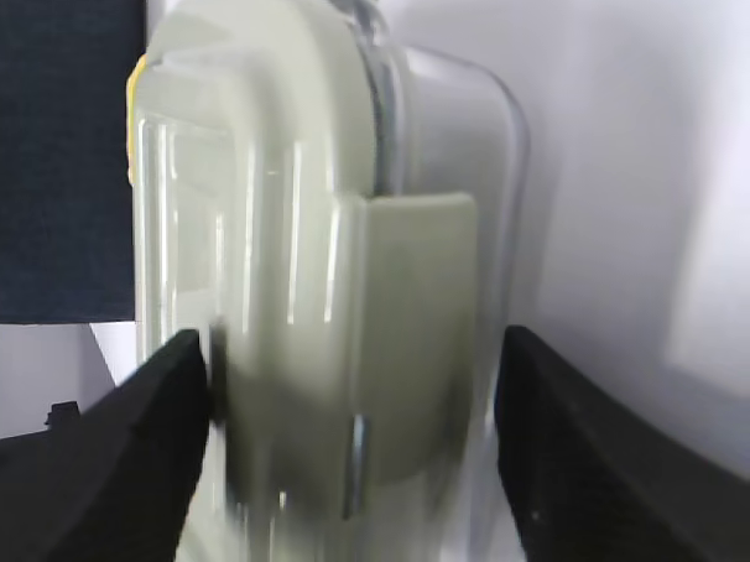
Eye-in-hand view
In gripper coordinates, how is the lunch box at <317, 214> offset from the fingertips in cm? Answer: Left: 0.5 centimeters, up: 4.3 centimeters and back: 2.3 centimeters
